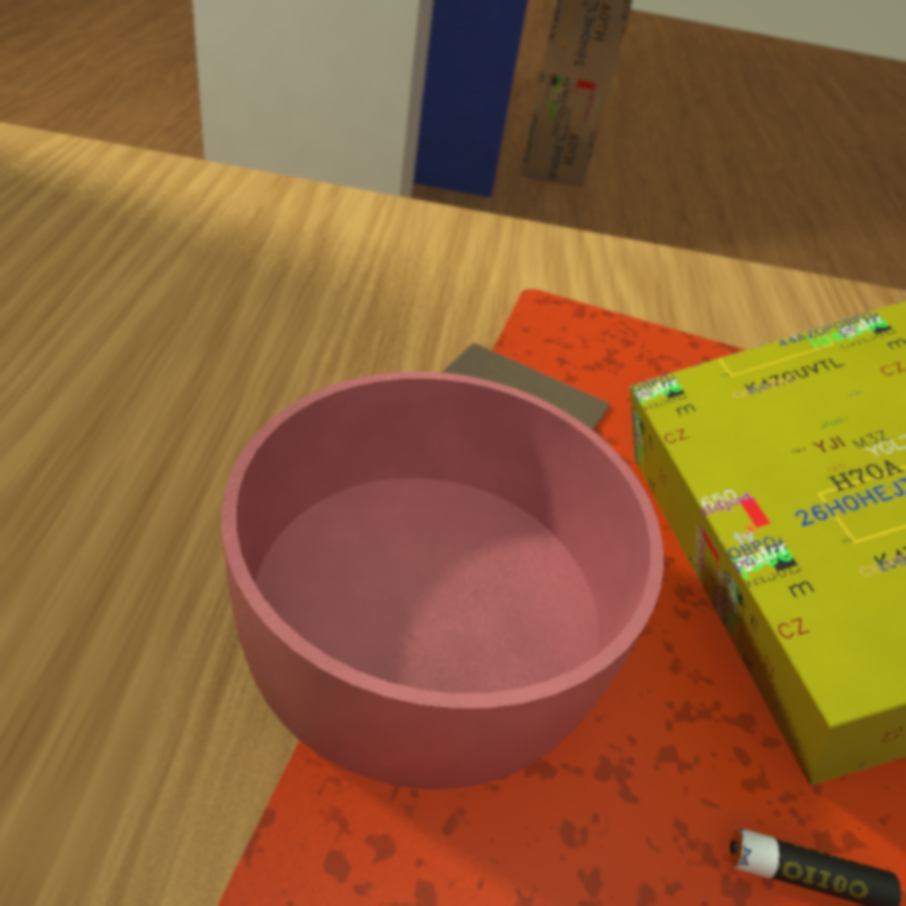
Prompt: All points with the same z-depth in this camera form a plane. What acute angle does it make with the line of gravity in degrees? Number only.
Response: 43

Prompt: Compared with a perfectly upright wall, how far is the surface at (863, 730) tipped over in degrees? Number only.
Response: 0

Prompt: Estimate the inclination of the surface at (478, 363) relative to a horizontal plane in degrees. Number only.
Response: 0

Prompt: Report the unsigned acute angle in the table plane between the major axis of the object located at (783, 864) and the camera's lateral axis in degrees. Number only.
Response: 13

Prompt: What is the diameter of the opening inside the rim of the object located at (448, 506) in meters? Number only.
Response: 0.124

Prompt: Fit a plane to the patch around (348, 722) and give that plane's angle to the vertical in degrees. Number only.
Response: 2

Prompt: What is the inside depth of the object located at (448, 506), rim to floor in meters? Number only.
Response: 0.048

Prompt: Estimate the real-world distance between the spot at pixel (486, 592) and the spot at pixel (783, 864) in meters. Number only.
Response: 0.118

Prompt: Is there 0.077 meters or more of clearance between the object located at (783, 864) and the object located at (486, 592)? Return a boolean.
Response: False

